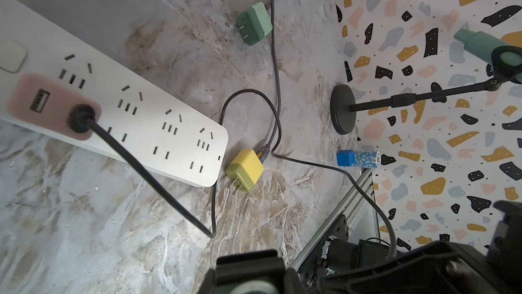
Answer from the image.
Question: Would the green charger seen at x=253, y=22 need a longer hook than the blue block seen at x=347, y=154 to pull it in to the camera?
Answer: no

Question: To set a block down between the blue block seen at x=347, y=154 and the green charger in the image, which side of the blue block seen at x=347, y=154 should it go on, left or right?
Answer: left

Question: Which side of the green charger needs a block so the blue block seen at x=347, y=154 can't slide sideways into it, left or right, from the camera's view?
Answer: right

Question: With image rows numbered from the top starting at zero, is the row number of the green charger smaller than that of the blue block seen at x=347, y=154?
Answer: yes

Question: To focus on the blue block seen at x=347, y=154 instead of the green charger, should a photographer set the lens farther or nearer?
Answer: farther

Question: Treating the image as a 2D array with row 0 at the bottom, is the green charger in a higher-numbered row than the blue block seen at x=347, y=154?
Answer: yes

